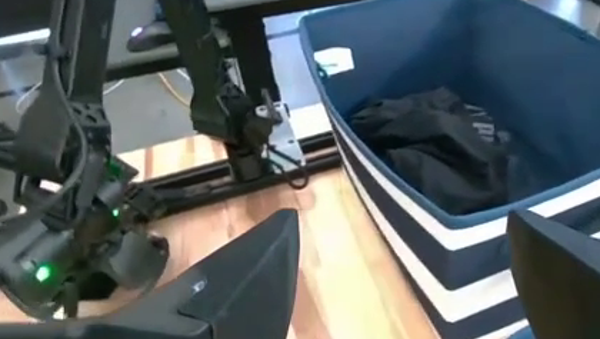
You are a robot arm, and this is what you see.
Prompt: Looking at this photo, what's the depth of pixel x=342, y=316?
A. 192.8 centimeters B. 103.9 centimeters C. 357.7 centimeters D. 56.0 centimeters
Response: D

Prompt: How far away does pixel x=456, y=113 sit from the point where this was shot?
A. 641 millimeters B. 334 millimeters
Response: A

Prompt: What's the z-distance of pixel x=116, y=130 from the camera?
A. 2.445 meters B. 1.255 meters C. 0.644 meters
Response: A

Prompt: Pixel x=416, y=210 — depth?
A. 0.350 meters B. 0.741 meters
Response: A

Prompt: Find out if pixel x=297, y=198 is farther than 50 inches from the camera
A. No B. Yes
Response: A

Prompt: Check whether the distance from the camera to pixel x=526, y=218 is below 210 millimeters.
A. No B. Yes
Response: B

